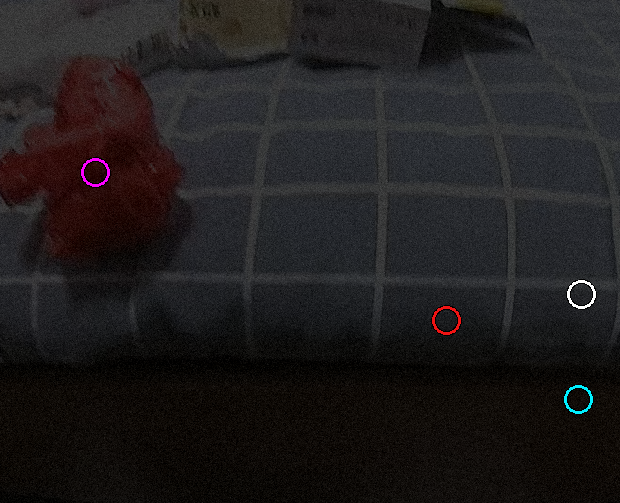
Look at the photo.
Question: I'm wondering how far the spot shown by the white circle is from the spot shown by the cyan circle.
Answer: 8.6 cm

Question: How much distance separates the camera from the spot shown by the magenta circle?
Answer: 19.9 cm

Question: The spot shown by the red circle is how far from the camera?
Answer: 21.2 cm

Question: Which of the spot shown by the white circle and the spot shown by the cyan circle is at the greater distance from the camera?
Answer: the spot shown by the cyan circle

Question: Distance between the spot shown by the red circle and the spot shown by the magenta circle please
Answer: 14.2 cm

